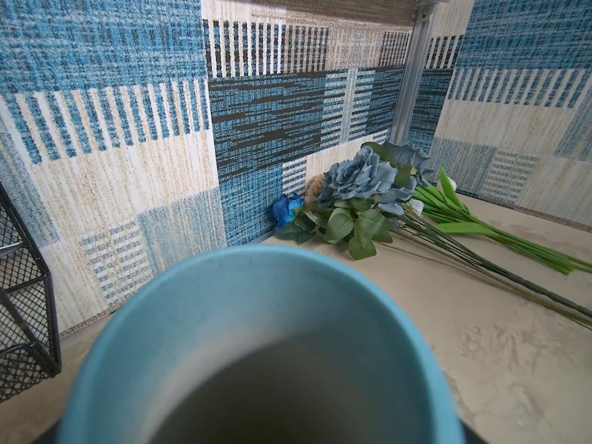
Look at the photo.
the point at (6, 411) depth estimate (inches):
7.9
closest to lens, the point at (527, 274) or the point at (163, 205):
point at (163, 205)
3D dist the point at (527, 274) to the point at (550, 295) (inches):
2.2
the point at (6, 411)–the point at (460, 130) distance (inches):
35.1
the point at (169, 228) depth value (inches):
13.6
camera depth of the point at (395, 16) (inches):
22.1
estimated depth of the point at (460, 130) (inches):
26.1
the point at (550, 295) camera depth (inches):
14.9
